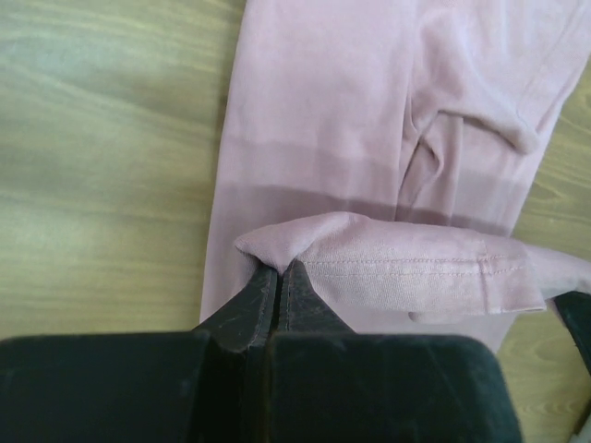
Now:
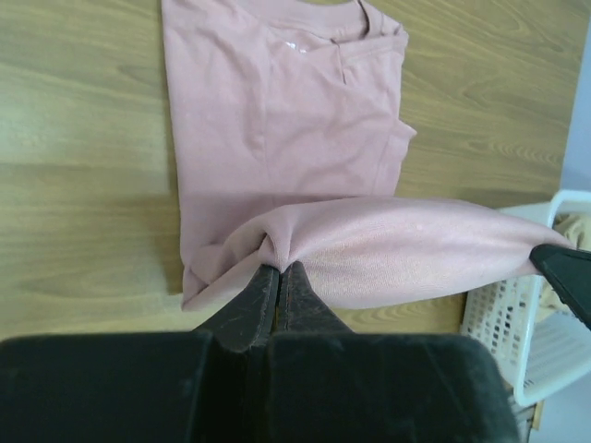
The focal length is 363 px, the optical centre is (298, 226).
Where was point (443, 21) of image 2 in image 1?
out of view
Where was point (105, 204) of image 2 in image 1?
[177, 265]
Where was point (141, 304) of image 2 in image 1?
hidden
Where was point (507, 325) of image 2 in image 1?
out of view
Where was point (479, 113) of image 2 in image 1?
out of view
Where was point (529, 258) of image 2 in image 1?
moved
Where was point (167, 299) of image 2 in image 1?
hidden
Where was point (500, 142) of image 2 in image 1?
out of view
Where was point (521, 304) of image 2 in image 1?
out of view
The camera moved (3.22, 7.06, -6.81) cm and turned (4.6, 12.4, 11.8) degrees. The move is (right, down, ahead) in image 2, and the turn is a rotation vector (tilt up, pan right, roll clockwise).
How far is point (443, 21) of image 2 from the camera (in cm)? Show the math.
Match in image 1: out of view, so can't triangulate
Estimated depth ≈ 40.4 cm
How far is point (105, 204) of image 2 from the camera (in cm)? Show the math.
Match in image 1: (177, 265)
Lens distortion: small
Corrected for the turn = (177, 265) rotated by (-4.6, -12.4, -11.8) degrees = (95, 336)
Disparity in y = 336 - 204 = 132 px
Pixels from centre = 336 - 226 = 110 px
Depth = (focal length × move down - pixels from centre × move ahead) / disparity = (363 × 7.06 - 110 × (-6.81)) / 132 = (2562.78 - (-749.1)) / 132 = 3311.88 / 132 = 25.1 cm
